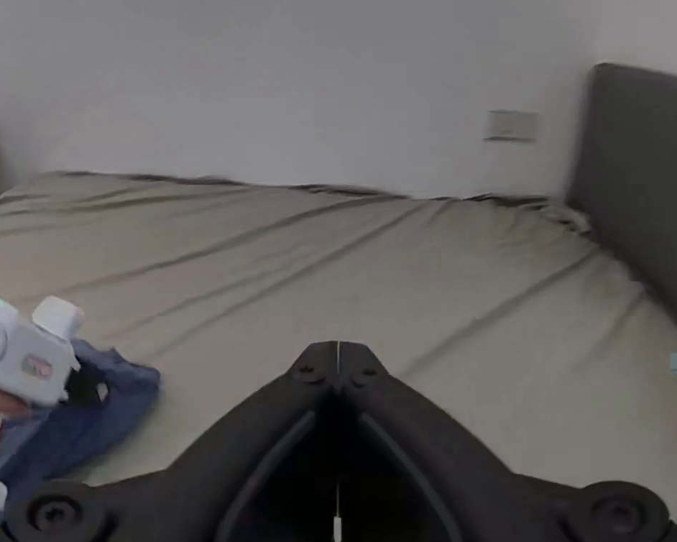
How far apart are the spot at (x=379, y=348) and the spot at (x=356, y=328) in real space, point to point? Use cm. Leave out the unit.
6.5
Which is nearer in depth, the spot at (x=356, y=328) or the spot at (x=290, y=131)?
spot at (x=356, y=328)
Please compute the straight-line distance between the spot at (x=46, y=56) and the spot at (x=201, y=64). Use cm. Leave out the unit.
64.3
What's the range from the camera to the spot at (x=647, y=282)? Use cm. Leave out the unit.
84.8
